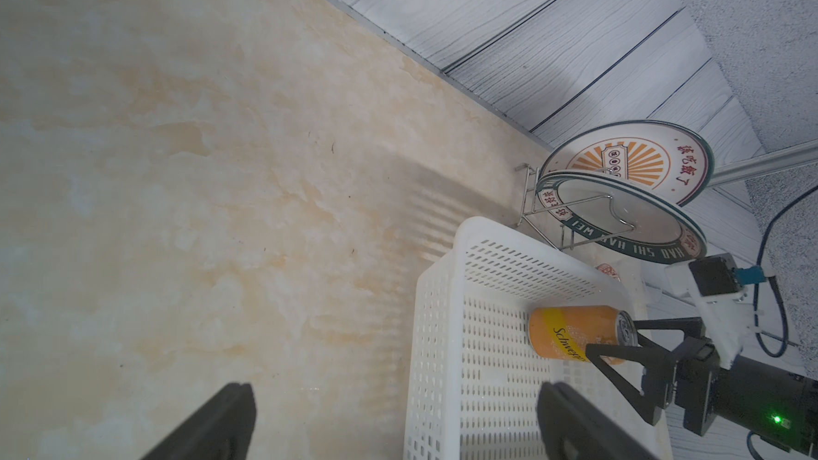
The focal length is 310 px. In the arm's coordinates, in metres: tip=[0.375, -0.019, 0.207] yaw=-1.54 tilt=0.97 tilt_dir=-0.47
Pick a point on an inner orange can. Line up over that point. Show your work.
Inner orange can: at (571, 329)
Going straight down, the gripper lands at: (247, 351)
Offset right in the picture ≈ 0.358 m
Offset up in the picture ≈ 0.015 m
Picture right, in the arm's axes = (cos(yaw), sin(yaw)) = (cos(-1.54), sin(-1.54)) = (0.031, -1.000)
Picture up, in the arm's axes = (-sin(yaw), cos(yaw)) = (1.000, 0.031)
Move = offset right × picture right + offset up × picture up = 0.358 × (0.031, -1.000) + 0.015 × (1.000, 0.031) = (0.026, -0.358) m
Target = tip + move = (0.375, -0.019) + (0.026, -0.358) = (0.401, -0.377) m
Length of the move = √(0.026² + (-0.358)²) = 0.359 m
Already lined up (within 0.02 m)? 0.359 ≥ 0.02, so no
